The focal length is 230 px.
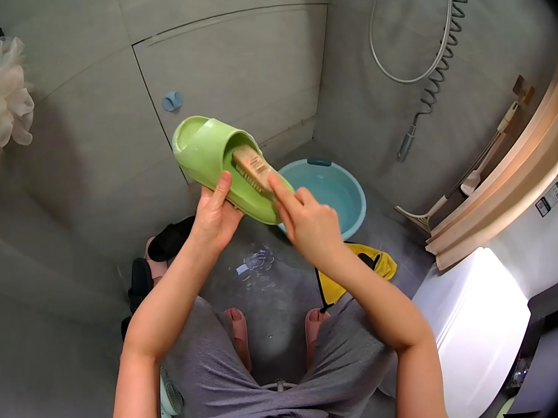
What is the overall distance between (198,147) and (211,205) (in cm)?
9.5

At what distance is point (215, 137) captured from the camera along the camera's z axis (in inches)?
12.95

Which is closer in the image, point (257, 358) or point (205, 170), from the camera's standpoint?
point (205, 170)

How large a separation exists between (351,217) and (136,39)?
94.0cm

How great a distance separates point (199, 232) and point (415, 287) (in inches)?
34.44

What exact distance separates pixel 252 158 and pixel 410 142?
25.39 inches

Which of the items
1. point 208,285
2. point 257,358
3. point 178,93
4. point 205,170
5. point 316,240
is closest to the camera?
point 316,240

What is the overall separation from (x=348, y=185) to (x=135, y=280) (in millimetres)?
903

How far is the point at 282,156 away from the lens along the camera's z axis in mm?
1159

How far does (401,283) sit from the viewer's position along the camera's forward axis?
796mm

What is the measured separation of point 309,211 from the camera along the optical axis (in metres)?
0.312

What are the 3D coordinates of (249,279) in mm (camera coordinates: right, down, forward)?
(-106, 262, 823)

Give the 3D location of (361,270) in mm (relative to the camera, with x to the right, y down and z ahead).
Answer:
(118, 87, 304)

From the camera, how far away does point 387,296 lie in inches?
11.24

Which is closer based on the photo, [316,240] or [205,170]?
[316,240]

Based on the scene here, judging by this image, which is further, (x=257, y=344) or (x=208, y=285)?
(x=208, y=285)

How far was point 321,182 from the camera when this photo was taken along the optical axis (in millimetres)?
934

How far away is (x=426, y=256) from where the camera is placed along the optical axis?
0.854m

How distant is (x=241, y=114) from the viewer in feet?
2.650

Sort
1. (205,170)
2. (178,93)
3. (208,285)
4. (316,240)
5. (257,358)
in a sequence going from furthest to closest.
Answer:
(208,285), (257,358), (178,93), (205,170), (316,240)

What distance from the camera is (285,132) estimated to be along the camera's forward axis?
1.046 meters

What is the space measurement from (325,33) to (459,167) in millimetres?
723

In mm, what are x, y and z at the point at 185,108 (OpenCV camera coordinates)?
(-270, -294, 588)
